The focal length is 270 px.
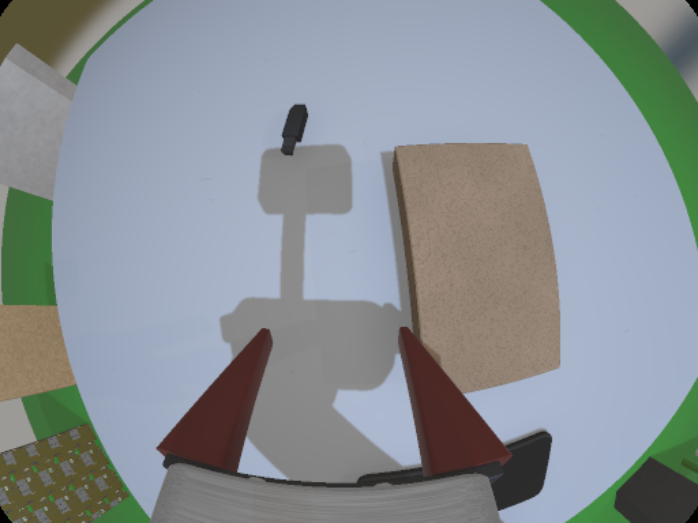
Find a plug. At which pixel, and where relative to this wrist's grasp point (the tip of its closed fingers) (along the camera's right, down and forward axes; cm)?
(293, 128), offset (-3.1, -13.3, 3.4)

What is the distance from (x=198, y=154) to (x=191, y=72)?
0.420 ft

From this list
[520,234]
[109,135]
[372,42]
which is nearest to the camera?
[520,234]

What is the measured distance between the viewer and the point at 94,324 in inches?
7.36

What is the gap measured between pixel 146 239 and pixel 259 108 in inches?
5.89

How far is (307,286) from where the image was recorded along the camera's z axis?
16.7 centimetres

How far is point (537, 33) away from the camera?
170mm

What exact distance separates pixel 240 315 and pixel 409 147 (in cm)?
15.2

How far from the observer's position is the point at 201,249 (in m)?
0.178

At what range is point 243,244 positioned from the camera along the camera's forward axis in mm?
174

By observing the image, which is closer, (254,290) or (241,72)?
(254,290)

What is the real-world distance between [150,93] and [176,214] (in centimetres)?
19.4

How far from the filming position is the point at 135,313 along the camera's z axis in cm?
18.0

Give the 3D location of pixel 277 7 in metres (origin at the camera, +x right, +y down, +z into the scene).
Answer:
(-0.086, -0.305, 0.206)

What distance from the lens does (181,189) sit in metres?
0.186

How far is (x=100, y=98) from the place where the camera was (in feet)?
0.769

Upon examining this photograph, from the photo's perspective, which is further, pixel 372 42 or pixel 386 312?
pixel 372 42

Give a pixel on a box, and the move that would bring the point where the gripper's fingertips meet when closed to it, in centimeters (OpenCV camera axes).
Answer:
[479, 260], offset (7.6, -4.0, -0.7)

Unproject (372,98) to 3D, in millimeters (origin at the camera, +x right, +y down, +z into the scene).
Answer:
(18, -125, 177)
